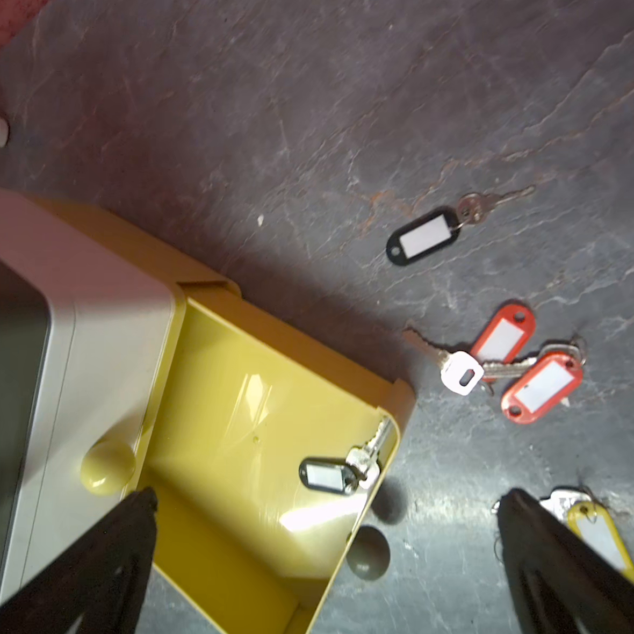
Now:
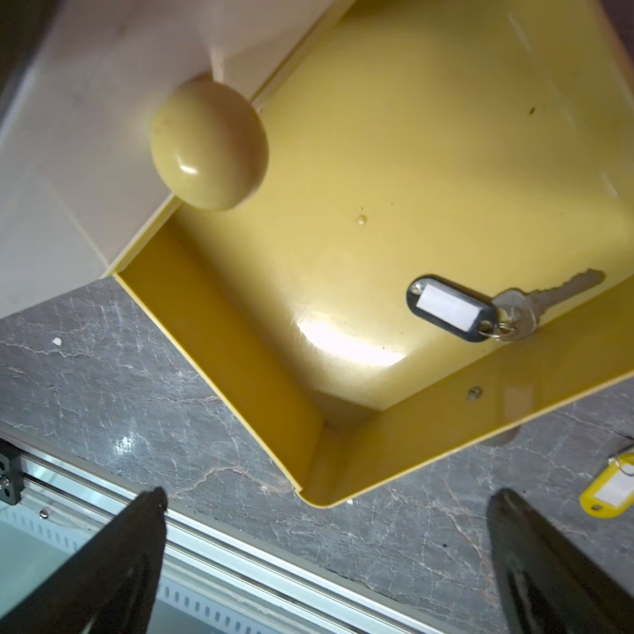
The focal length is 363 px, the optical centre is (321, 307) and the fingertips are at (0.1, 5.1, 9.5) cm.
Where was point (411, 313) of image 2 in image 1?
[308, 489]
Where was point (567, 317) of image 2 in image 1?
[394, 453]
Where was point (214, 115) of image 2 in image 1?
[102, 457]
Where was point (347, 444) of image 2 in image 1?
[311, 620]
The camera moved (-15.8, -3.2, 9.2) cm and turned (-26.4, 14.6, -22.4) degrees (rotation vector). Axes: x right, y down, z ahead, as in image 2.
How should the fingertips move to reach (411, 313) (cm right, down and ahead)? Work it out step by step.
In image 1: (308, 489)
Lens distortion: small
With the camera's turn undone = (308, 489) rotated by (26.4, -14.6, 22.4) degrees = (185, 281)
Disparity in x = 185 − 411 = -226 px
Pixels from centre = 185 − 321 = -136 px
Depth = (focal length × move right − pixels from centre × move ahead) ÷ disparity = (363 × (-15.8) − (-136) × 9.2) ÷ (-226) = (-5735.4 − (-1251.2)) ÷ (-226) = -4484.2 ÷ (-226) = 19.8 cm
Right of the camera = (x − centre x) × depth ÷ focal length = (411 − 321) × 19.8 ÷ 363 = 4.9 cm
Down from the camera = (y − centre y) × depth ÷ focal length = (313 − 307) × 19.8 ÷ 363 = 0.3 cm
From the fingertips = (right, down, depth) − fingertips = (4.9, 0.3, 19.8) − (0.1, 5.1, 9.5) = (4.8, -4.8, 10.3) cm
Between the fingers? no
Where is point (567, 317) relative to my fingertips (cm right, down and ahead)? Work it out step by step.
In image 1: (394, 453)
Lens distortion: small
With the camera's turn undone = (394, 453) rotated by (26.4, -14.6, 22.4) degrees = (274, 279)
Disparity in x = 274 − 567 = -293 px
Pixels from centre = 274 − 321 = -47 px
Depth = (focal length × move right − pixels from centre × move ahead) ÷ disparity = (363 × (-15.8) − (-47) × 9.2) ÷ (-293) = (-5735.4 − (-432.4)) ÷ (-293) = -5303 ÷ (-293) = 18.1 cm
Right of the camera = (x − centre x) × depth ÷ focal length = (567 − 321) × 18.1 ÷ 363 = 12.3 cm
Down from the camera = (y − centre y) × depth ÷ focal length = (317 − 307) × 18.1 ÷ 363 = 0.5 cm
From the fingertips = (right, down, depth) − fingertips = (12.3, 0.5, 18.1) − (0.1, 5.1, 9.5) = (12.2, -4.6, 8.6) cm
Between the fingers? no
